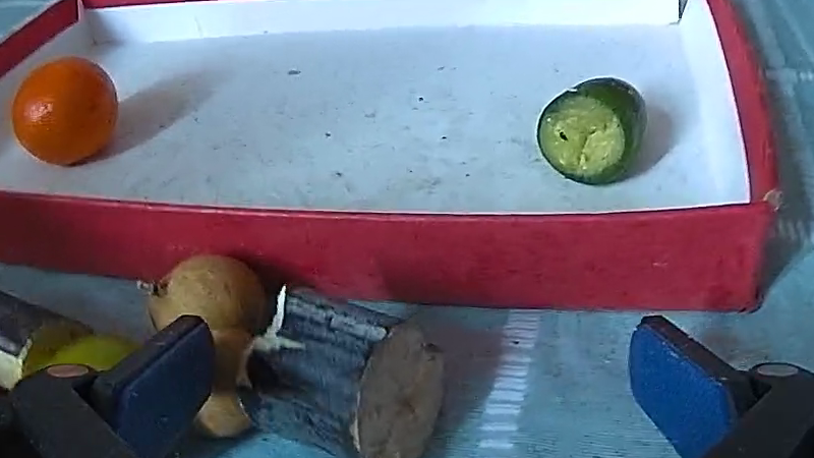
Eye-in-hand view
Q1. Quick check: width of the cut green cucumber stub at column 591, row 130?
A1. Approx. 3.3 cm

